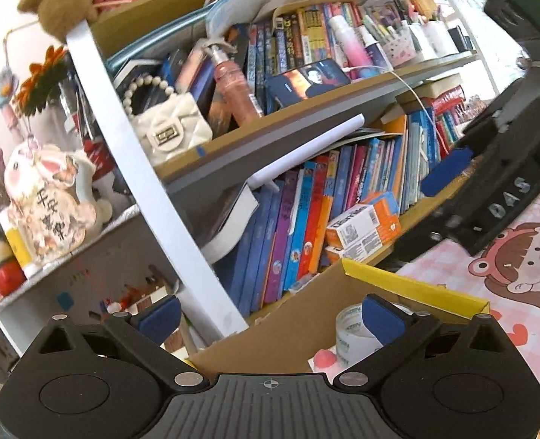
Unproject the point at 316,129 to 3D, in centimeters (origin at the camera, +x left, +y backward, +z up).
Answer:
(-10.8, -63.4, 21.1)

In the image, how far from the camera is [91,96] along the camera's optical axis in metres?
0.308

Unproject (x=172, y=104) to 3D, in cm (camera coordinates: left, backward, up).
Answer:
(14.3, -37.1, 16.9)

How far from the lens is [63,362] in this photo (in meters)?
0.053

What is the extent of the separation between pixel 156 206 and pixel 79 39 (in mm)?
305

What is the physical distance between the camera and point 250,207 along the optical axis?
0.438 meters

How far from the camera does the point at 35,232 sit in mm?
302

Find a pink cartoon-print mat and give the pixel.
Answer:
[528,270]

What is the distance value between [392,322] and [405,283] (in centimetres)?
16.7

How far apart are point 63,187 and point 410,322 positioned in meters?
0.400

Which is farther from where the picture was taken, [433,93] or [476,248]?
[433,93]

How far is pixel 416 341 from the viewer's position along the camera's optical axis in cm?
7.1

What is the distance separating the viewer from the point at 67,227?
12.25 inches

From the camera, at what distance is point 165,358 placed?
6.7 centimetres

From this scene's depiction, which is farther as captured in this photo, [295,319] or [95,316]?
[95,316]

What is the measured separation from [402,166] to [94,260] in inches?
30.10

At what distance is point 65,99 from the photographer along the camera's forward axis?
18.04 inches

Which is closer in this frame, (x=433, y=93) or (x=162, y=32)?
(x=162, y=32)
